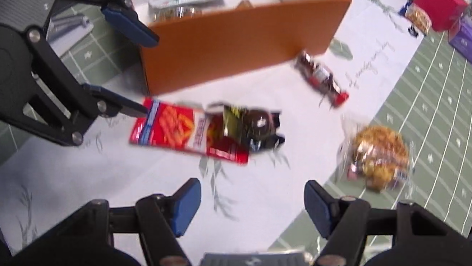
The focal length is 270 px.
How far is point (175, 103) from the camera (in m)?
0.34
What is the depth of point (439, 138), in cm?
40.0
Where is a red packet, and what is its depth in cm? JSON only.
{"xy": [182, 131], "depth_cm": 30.8}
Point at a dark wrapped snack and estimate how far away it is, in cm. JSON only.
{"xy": [253, 127], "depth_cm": 31.1}
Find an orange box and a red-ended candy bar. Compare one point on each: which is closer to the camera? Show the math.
Orange box: pixel (243, 37), depth ~ 31.9 cm
Red-ended candy bar: pixel (322, 78), depth ~ 37.5 cm
Depths: 31.9 < 37.5
Closer: orange box
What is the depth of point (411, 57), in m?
0.51
